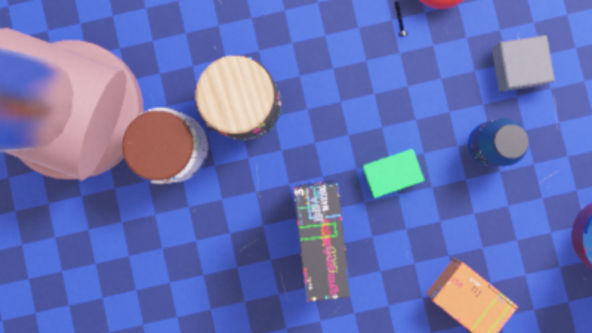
**Question:** I'd like the distance from the camera to the block at (392,173). Answer in centimeters. No need to be exact. Answer in JSON.
**Answer:** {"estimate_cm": 92}

**Question:** What's the distance to point (199,42) from the camera position, in centimeters? No need to be exact. Answer in JSON.
**Answer:** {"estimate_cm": 95}

**Question:** Checking: how far is the box at (471,301) from my camera right now, in centimeters? No need to be exact. Answer in JSON.
**Answer:** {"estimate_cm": 89}

**Question:** Judge whether the jar at (165,145) lies more than 120cm away from the camera. Answer in JSON.
**Answer:** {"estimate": false}

**Question:** Estimate how far from the lens point (588,258) is. Answer in centimeters. No need to be exact. Answer in JSON.
**Answer:** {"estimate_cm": 90}

**Question:** please estimate depth for point (111,123)
Answer in centimeters. No need to be exact. Answer in JSON.
**Answer:** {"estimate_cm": 87}

**Question:** what depth is point (320,286) at
Answer in centimeters. No need to be exact. Answer in JSON.
**Answer:** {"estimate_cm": 78}

